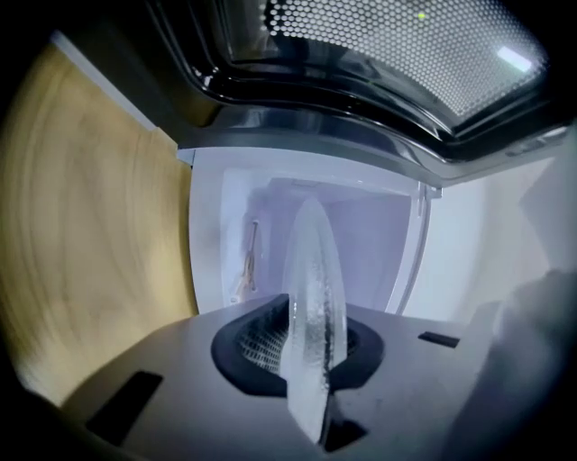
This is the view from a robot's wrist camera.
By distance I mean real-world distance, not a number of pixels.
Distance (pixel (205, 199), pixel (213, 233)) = 28 mm.
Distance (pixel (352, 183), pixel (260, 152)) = 77 mm.
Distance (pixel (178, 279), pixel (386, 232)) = 227 mm.
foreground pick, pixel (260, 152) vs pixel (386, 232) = Pixel (260, 152).
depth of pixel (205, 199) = 95 mm.
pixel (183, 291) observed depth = 106 mm.
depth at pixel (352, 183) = 103 mm.
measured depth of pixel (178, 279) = 99 mm.
